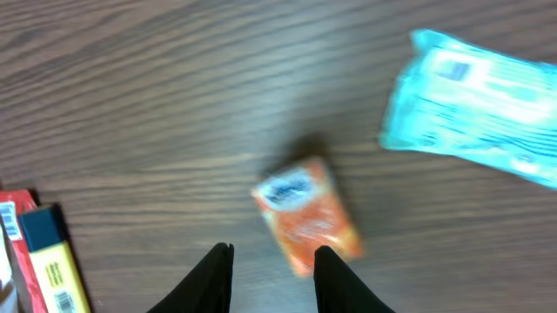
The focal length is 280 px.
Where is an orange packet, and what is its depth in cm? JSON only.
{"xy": [306, 218], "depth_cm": 19.2}
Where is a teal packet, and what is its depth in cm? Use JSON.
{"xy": [473, 109], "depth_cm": 17.2}
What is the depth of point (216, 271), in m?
0.07
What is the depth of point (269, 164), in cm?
21.5
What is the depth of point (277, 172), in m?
0.21
